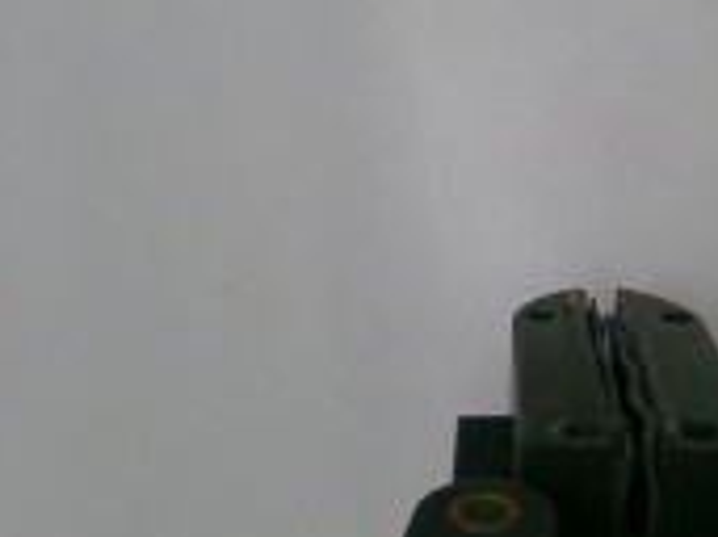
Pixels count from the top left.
- the depth at the spot at x=115, y=278?
- I'd estimate 137 millimeters.
- How far from the camera would you say the spot at x=228, y=148 is?
- 139 millimeters or so.
- The spot at x=472, y=18 is how far from the camera?
- Maybe 137 millimeters.
- Has the spot at x=384, y=199 got more than 90 millimeters of space between it and the camera? Write 1 for yes and 0 for no.
- 1
